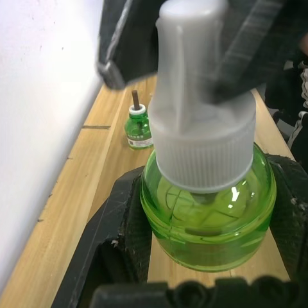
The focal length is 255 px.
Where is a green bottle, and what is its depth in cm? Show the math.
Location: (206, 218)
Edge pixels: (145, 214), (273, 206)
Size in the image = √((273 - 145)² + (214 - 206)²) = 128 px
True size ≈ 3.7 cm
Distance = focal length · true size / size in the image = 255 · 3.7 / 128 = 7.4 cm
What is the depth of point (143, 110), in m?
0.277
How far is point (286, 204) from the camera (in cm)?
7.1
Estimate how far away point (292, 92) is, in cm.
88.1
